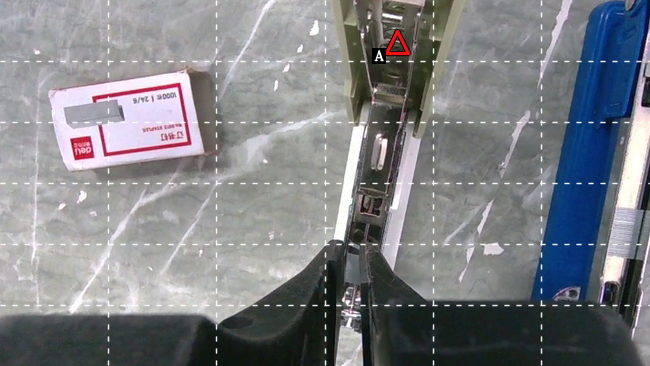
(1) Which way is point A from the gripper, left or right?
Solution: right
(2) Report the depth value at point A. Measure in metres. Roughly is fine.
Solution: around 0.09 metres
